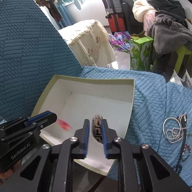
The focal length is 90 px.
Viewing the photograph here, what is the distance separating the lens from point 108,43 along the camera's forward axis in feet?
2.119

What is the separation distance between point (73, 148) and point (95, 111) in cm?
21.8

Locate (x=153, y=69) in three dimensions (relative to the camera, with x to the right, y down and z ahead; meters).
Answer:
(0.538, -0.248, 0.710)

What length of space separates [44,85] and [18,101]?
4.23 inches

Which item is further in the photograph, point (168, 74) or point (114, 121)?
point (168, 74)

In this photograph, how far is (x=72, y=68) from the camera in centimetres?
36.0

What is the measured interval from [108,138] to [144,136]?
0.601 feet

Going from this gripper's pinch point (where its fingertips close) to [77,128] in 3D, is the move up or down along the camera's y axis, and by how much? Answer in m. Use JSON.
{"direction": "down", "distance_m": 0.061}

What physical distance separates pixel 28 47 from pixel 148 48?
2.470 feet

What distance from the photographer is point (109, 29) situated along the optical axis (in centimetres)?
160.6

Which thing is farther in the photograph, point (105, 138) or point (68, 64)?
point (68, 64)

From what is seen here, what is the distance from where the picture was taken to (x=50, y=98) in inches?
10.58

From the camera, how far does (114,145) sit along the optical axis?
68 millimetres

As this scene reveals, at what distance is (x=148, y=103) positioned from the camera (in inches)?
9.20

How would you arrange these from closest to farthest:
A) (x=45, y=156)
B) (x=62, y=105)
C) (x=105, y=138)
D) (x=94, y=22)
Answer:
(x=45, y=156) < (x=105, y=138) < (x=62, y=105) < (x=94, y=22)

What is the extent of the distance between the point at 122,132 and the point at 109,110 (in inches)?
3.03

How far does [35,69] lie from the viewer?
0.230 m

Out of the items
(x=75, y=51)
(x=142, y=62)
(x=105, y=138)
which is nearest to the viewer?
(x=105, y=138)

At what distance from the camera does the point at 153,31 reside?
46.0cm

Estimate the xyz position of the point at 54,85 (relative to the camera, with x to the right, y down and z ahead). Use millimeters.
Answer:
(-136, -37, 278)

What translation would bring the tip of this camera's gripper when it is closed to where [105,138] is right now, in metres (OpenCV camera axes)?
(0.010, -0.002, -0.054)

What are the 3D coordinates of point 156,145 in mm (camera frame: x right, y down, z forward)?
(156, 126, 168)

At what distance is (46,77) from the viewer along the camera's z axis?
10.72 inches

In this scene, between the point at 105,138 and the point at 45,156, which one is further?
the point at 105,138

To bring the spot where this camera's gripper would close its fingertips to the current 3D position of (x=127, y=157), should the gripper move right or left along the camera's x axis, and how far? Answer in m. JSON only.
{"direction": "right", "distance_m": 0.023}

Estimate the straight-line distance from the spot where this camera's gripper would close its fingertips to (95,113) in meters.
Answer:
0.149
